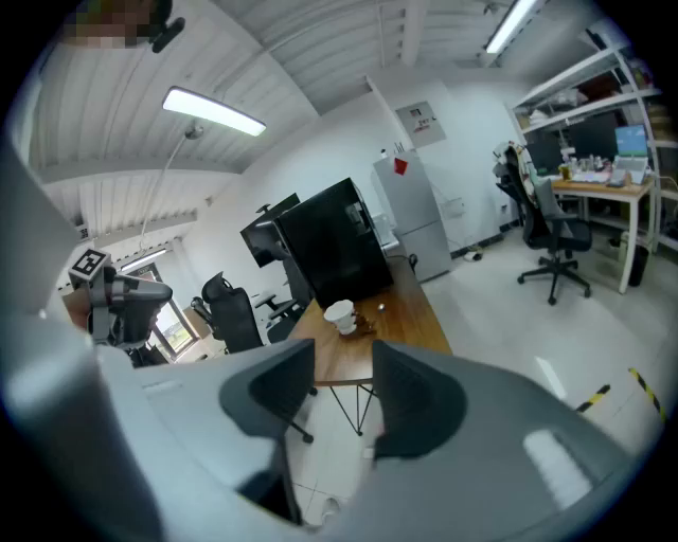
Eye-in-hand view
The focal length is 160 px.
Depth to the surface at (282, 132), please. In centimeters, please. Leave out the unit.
196

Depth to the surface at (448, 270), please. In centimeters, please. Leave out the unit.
177

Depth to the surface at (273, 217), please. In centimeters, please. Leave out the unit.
214

